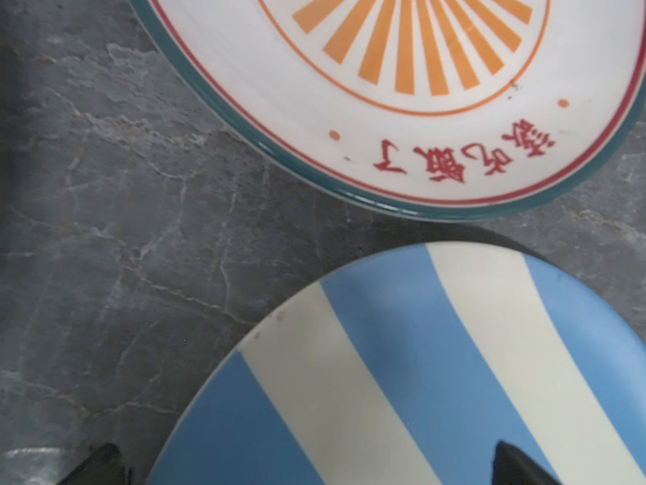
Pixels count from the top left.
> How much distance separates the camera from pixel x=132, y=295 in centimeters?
11.1
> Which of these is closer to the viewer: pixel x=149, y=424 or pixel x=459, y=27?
pixel x=149, y=424
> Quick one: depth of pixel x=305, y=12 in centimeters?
12.8
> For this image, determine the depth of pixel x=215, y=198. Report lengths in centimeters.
12.0
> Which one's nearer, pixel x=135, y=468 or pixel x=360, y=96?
pixel x=135, y=468
